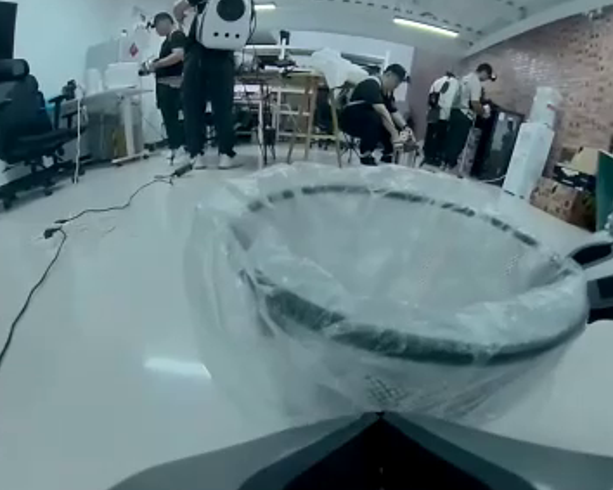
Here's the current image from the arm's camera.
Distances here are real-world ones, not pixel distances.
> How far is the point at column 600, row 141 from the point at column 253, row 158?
approximately 3.41 m
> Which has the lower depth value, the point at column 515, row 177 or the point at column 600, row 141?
the point at column 600, row 141
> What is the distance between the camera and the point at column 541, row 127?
approximately 2.00 m
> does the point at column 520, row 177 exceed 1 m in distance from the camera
yes
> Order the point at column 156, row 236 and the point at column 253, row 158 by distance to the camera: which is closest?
the point at column 156, row 236
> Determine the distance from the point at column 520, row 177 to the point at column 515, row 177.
approximately 0.09 m
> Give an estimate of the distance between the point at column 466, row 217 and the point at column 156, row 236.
approximately 0.93 m
